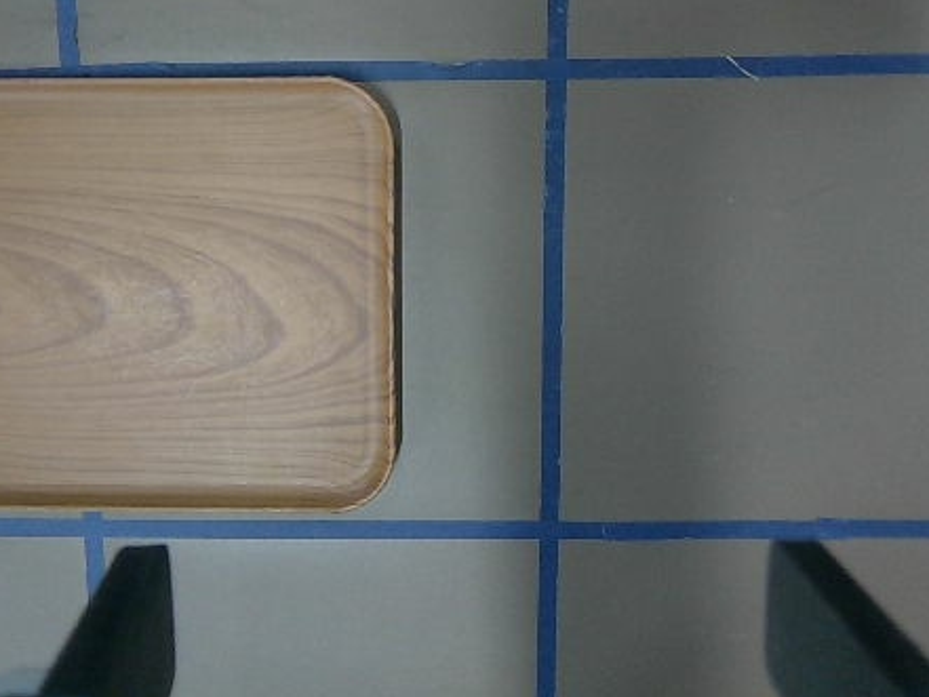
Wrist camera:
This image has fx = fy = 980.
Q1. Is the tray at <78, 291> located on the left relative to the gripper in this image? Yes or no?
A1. Yes.

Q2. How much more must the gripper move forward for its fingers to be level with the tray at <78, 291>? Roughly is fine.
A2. Around 34 cm to go.

